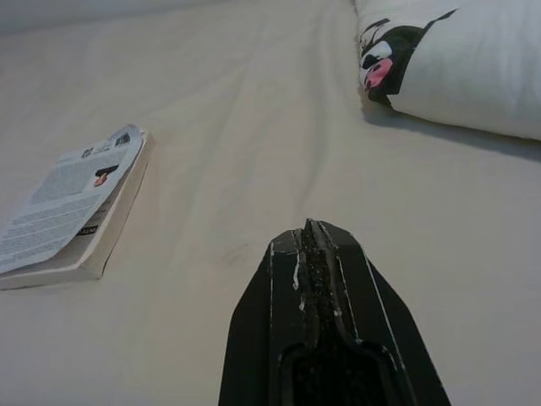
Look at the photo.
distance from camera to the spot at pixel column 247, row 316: 67 mm
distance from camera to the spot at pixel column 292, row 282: 71 mm
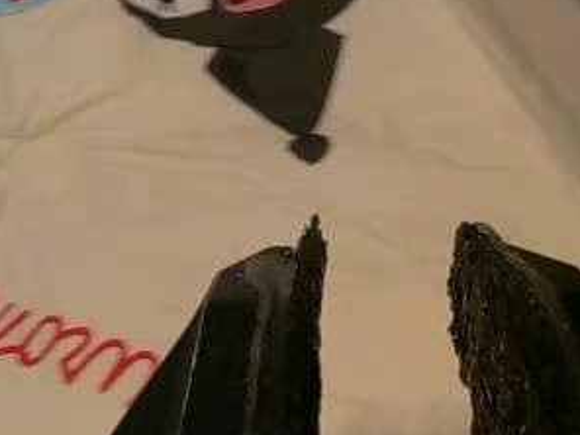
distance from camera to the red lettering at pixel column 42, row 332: 283 mm
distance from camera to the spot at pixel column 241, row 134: 315 mm
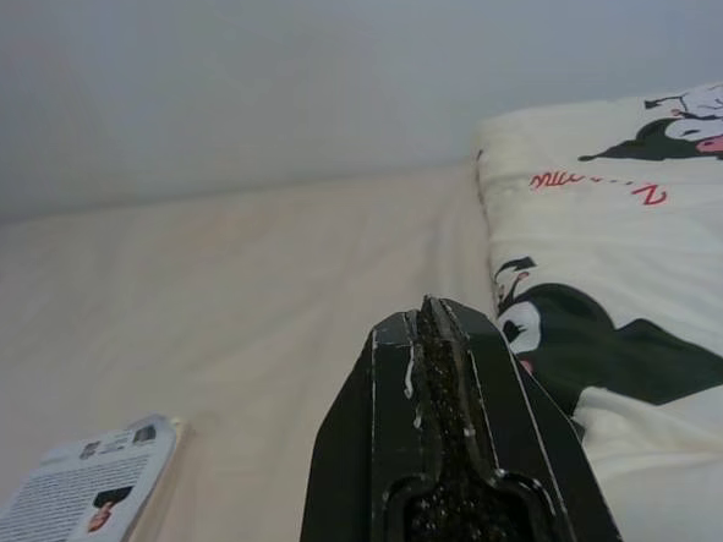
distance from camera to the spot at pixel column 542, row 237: 404 mm
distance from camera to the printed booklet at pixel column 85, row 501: 339 mm
